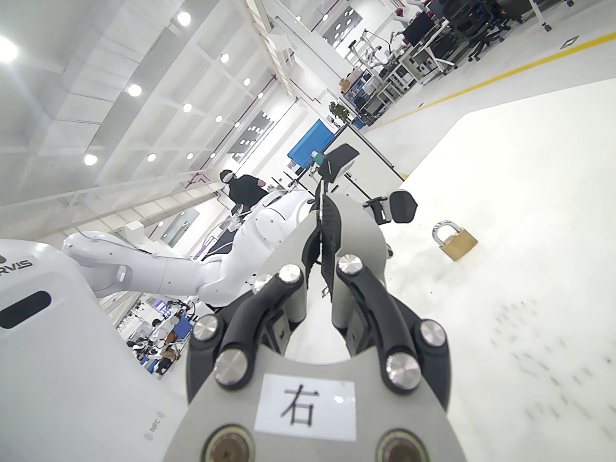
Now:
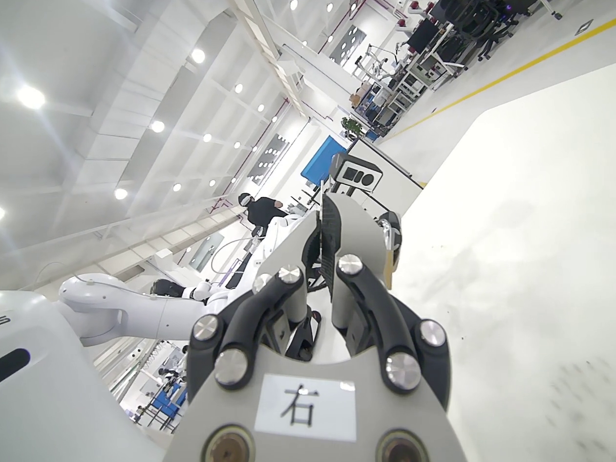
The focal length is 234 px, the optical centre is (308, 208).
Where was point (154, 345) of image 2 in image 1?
[123, 318]
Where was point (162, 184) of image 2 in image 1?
[135, 153]
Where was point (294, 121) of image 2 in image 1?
[281, 99]
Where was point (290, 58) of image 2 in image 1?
[282, 32]
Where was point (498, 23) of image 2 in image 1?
[491, 25]
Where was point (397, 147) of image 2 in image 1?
[382, 137]
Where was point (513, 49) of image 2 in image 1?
[502, 54]
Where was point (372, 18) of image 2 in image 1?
[370, 2]
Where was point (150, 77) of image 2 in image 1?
[132, 35]
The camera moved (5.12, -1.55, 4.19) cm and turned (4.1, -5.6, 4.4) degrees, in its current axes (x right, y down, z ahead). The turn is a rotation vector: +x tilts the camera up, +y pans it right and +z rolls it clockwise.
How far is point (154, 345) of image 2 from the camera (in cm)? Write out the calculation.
In image 1: (123, 318)
Lens distortion: too large to triangulate
Depth: about 420.0 cm
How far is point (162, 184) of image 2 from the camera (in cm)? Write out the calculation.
In image 1: (135, 153)
Lens distortion: too large to triangulate
Depth: about 455.1 cm
